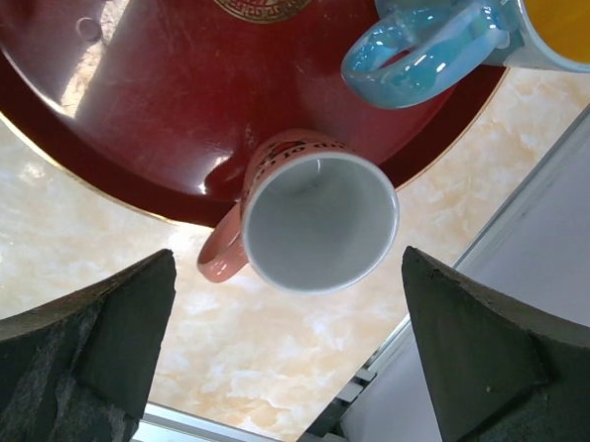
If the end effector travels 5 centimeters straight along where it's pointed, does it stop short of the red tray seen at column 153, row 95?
Yes

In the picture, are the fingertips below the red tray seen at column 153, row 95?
Yes.

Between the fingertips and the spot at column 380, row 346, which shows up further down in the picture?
In the picture, the spot at column 380, row 346 appears further down.

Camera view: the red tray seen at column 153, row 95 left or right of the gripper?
My answer: left.

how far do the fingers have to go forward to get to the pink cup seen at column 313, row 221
Something like 2.0 inches.

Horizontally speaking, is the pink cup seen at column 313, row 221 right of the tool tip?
Yes

